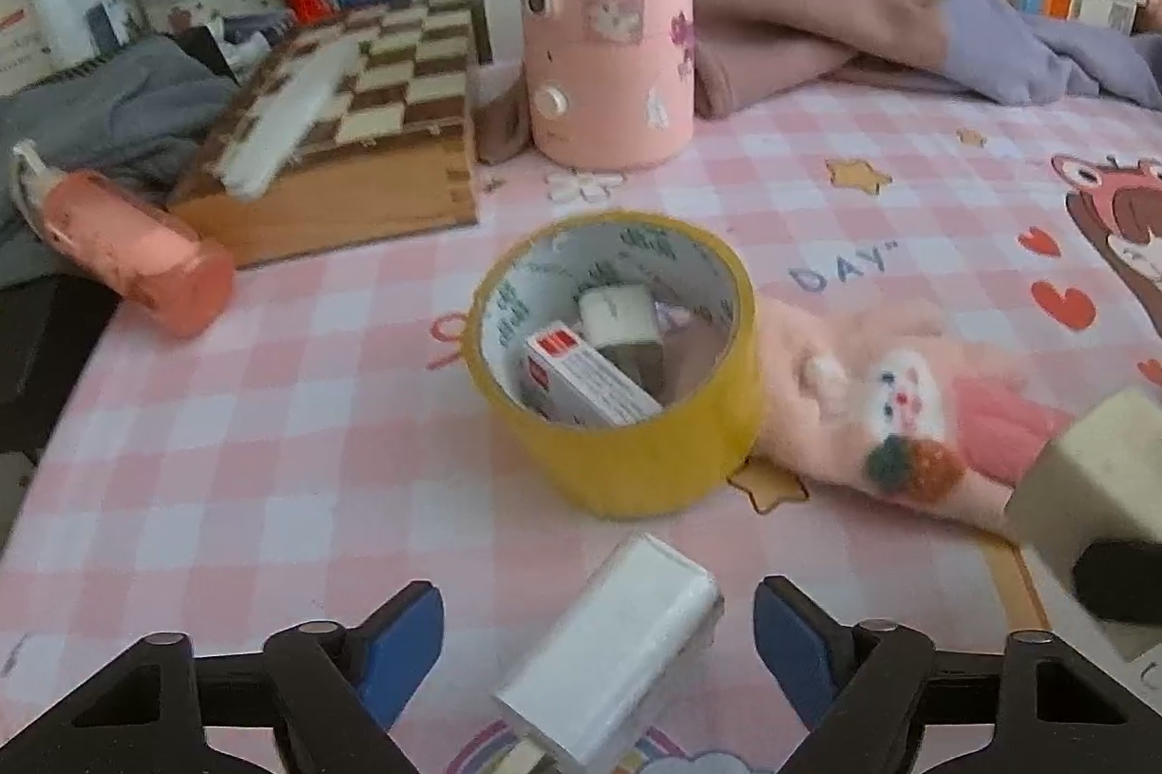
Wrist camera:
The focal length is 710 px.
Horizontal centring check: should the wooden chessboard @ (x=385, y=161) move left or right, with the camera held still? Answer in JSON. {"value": "right"}
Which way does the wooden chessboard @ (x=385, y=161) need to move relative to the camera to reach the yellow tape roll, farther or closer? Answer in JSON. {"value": "closer"}
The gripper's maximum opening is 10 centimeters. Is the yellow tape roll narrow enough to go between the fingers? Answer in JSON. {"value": true}
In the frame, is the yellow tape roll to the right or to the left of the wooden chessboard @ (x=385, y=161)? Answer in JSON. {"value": "right"}
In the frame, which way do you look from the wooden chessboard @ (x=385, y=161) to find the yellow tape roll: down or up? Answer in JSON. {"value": "down"}
